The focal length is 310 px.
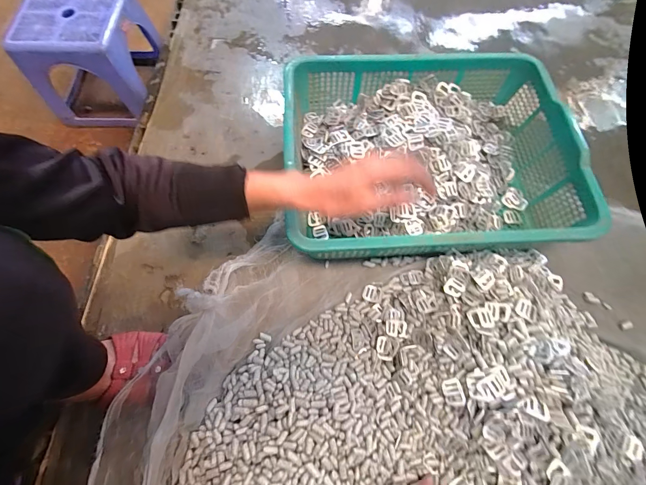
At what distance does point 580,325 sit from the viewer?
1.651 ft

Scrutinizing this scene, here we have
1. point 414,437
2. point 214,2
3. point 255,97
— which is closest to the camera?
point 414,437

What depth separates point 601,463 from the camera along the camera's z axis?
1.270 ft

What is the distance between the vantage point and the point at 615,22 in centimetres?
83.3

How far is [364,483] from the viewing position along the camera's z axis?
400mm

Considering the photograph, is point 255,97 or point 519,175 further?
point 255,97

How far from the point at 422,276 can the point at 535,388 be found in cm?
21.3

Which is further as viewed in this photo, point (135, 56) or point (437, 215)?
point (135, 56)

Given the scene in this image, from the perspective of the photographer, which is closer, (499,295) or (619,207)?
(499,295)

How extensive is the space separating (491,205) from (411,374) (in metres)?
0.352

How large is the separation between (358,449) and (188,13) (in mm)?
1016

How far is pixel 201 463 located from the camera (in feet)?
1.359

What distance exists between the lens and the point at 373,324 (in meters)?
0.502

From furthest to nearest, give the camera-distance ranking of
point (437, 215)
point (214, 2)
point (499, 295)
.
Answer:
point (214, 2)
point (437, 215)
point (499, 295)

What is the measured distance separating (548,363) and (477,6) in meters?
0.992

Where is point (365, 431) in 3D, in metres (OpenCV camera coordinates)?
(0.056, 0.251, 0.410)

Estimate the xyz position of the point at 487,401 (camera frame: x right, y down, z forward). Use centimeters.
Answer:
(20.7, 20.0, 38.8)

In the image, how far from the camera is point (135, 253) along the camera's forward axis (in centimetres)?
53.4

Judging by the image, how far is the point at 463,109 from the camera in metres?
0.616

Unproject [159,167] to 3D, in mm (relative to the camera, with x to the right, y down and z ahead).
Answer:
(-168, -77, 318)

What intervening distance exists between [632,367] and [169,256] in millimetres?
784

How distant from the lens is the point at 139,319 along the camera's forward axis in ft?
1.656

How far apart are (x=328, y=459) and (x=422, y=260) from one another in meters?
0.333
